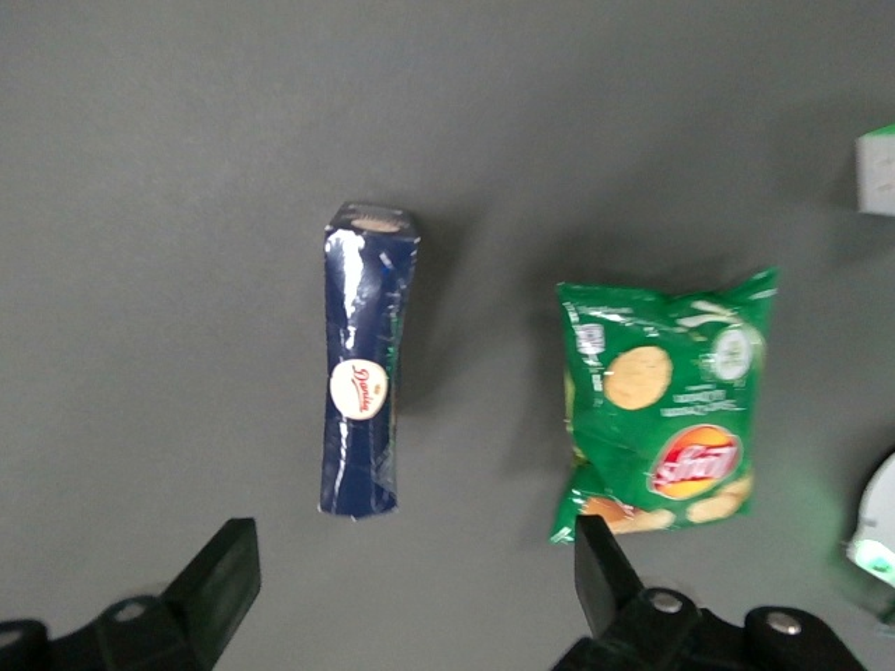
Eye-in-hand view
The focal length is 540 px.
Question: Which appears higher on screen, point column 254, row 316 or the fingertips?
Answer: point column 254, row 316

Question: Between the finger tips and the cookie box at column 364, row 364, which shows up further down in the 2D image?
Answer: the finger tips

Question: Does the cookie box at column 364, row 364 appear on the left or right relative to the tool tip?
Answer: left

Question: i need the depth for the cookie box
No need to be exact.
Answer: 26 cm

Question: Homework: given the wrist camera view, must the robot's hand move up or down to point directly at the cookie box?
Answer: up

